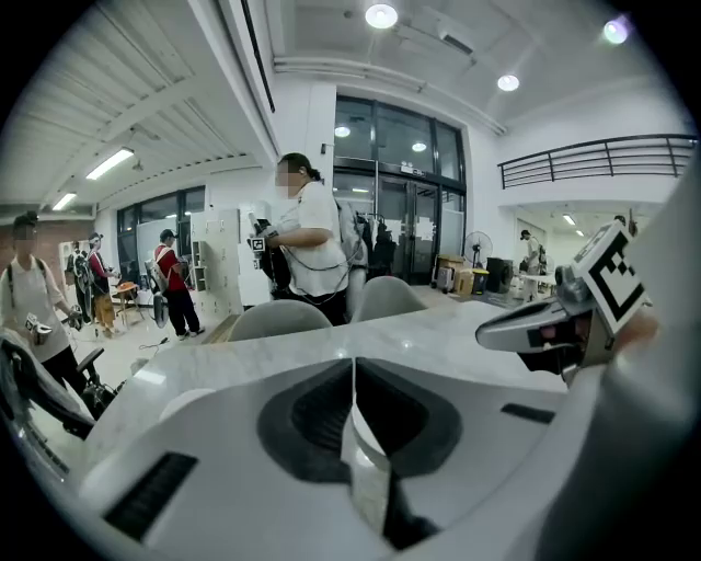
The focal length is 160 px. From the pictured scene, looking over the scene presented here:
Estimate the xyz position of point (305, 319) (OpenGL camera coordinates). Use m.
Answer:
(-0.135, -0.117, -0.460)

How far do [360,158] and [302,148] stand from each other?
1.238 m

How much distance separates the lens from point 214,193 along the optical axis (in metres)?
2.329

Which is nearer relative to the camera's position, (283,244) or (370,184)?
(283,244)

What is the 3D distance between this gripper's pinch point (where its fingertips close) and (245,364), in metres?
0.309

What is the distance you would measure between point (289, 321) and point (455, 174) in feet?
17.221

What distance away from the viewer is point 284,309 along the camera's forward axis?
17.87 inches

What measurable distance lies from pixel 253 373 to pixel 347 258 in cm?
79.5

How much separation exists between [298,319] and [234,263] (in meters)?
2.566

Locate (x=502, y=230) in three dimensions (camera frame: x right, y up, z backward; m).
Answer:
(4.421, 1.420, -3.779)

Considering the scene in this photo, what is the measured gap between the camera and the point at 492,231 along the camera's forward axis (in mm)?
3694

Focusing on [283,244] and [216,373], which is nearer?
[216,373]

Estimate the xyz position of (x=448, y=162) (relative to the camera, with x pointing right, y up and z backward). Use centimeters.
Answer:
(258.0, 311.0, -351.7)

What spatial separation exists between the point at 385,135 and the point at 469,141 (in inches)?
94.44

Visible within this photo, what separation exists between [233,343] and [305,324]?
19.5 centimetres

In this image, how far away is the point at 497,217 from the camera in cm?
367.0

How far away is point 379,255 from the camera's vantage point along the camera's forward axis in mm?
2090

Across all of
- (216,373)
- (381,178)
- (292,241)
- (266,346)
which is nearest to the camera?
(216,373)

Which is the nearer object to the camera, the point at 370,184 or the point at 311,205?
the point at 311,205

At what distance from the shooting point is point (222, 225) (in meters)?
2.165

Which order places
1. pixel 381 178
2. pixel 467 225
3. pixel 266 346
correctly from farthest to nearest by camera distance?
pixel 467 225 > pixel 381 178 > pixel 266 346

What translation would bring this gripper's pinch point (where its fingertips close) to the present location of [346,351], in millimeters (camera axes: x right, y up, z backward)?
(-20, -109, -242)

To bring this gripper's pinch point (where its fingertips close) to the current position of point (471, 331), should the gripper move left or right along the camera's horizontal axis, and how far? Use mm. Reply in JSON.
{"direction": "right", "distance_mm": 344}

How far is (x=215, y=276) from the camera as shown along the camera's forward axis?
225.7 centimetres

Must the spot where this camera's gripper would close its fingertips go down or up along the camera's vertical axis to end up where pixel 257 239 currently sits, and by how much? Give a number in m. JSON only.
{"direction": "up", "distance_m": 0.248}

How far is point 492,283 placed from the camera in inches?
134.50

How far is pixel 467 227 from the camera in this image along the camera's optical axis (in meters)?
3.776
